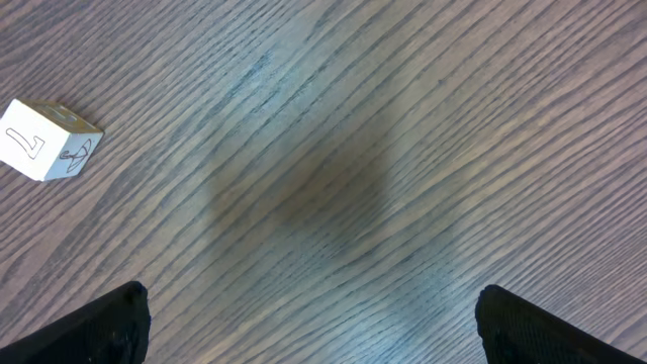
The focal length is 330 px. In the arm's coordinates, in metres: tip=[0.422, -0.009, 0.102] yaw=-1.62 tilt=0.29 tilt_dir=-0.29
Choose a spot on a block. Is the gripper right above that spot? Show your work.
Block: pixel (51, 140)
Going straight down, the gripper lands at: (308, 212)
Offset right in the image ~ -0.128 m
Offset up in the image ~ 0.045 m
Image right, in the arm's axes = (cos(yaw), sin(yaw)) = (cos(-1.62), sin(-1.62)) = (-0.049, -0.999)
Image up, in the arm's axes = (-sin(yaw), cos(yaw)) = (0.999, -0.049)
Move = offset right * image right + offset up * image up = -0.128 * (-0.049, -0.999) + 0.045 * (0.999, -0.049) = (0.051, 0.126) m
Target = tip + move = (0.422, -0.009) + (0.051, 0.126) = (0.473, 0.117) m
Length of the move = sqrt(0.051**2 + 0.126**2) = 0.136 m
Lined up (within 0.02 m)? 0.136 >= 0.02, so no
